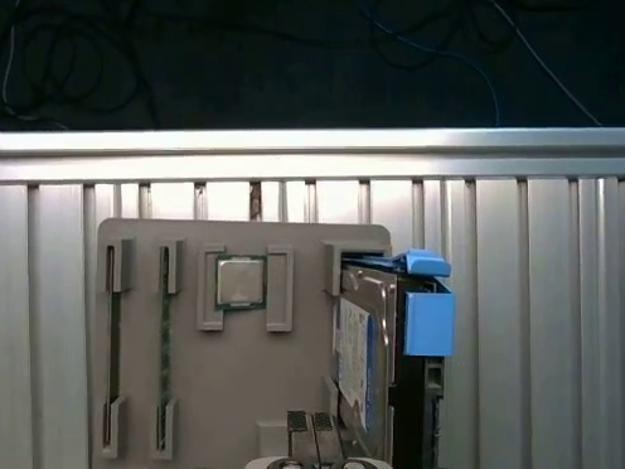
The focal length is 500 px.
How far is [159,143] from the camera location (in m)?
0.356

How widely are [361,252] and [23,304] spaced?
242 millimetres

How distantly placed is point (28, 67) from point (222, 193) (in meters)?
1.075

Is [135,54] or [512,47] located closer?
[135,54]

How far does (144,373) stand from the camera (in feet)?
1.126

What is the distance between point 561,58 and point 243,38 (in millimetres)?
793

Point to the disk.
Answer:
(379, 335)

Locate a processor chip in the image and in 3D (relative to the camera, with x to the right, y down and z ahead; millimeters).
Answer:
(241, 281), at (-50, 33, 343)

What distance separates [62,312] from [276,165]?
0.187 metres

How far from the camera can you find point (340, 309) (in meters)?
0.327

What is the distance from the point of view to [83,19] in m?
1.165

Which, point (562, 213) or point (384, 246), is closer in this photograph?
point (384, 246)

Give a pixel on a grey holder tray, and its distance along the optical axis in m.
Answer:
(247, 392), 0.350 m

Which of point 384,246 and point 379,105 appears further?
point 379,105

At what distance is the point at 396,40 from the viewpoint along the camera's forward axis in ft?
4.059

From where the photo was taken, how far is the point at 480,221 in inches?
14.93

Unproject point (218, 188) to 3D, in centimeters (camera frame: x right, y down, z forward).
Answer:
(-6.9, -3.3, 36.0)

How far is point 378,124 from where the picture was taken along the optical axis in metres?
1.228

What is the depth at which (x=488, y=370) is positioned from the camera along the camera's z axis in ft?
1.237

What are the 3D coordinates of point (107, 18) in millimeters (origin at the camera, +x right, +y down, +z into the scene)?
(-492, -519, 1168)
